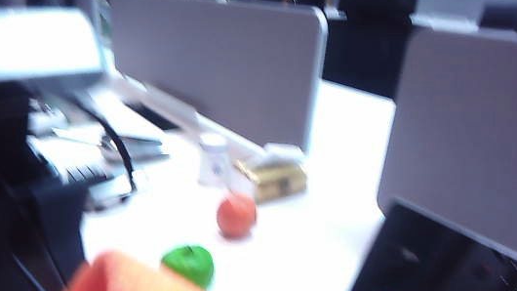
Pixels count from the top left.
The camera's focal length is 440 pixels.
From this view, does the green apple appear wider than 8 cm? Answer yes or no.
no

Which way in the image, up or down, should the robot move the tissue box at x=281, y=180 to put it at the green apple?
down

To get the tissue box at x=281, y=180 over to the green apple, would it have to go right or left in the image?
left

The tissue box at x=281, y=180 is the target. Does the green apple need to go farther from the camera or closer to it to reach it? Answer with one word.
farther

